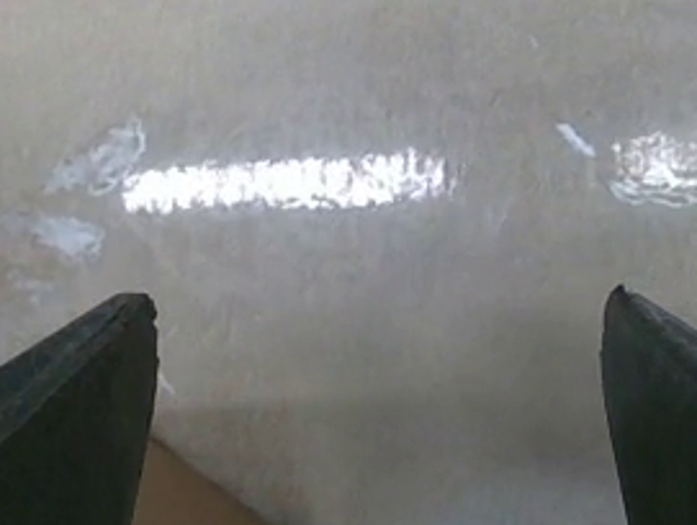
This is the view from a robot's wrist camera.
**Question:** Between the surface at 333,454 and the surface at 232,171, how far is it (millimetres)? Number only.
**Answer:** 69

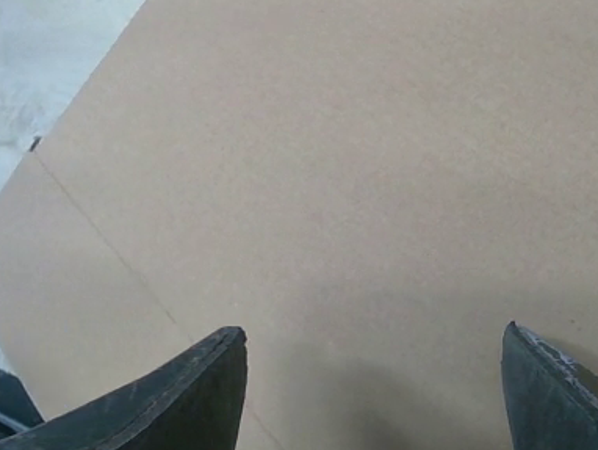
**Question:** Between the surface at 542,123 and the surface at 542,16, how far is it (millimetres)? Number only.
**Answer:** 33

